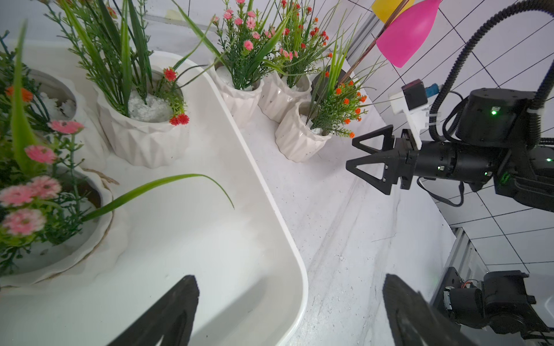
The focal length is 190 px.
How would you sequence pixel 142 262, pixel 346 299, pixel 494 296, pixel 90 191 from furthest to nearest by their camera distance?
pixel 494 296
pixel 346 299
pixel 142 262
pixel 90 191

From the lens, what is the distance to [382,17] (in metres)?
0.46

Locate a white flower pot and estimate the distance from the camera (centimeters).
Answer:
(281,101), 36.4 centimeters

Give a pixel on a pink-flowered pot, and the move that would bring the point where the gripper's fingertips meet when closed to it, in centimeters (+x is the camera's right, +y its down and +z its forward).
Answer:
(60, 255), offset (-15.9, 0.3, 4.1)

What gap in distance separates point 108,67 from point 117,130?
0.178 feet

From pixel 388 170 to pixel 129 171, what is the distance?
0.35m

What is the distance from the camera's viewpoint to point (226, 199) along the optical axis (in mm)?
280

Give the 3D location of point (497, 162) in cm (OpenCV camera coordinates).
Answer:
(29.2, -1.4, 26.7)

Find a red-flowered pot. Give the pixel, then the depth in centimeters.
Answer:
(141, 144), 20.9 centimeters

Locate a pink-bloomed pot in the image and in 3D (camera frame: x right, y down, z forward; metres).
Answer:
(240, 101), at (-0.068, -0.101, 0.291)

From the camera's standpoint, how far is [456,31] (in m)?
0.54

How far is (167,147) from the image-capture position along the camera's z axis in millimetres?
229

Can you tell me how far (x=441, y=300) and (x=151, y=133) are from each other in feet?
2.03

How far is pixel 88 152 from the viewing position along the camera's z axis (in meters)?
0.19

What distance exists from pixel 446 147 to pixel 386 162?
9.4 cm

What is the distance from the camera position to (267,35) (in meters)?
0.25

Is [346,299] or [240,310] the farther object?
[346,299]

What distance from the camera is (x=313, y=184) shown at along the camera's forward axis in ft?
1.28

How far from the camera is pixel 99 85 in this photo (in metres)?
0.18

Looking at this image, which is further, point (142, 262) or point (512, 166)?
point (512, 166)

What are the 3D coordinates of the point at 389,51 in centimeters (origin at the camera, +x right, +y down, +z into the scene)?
(22.5, -24.7, 41.9)
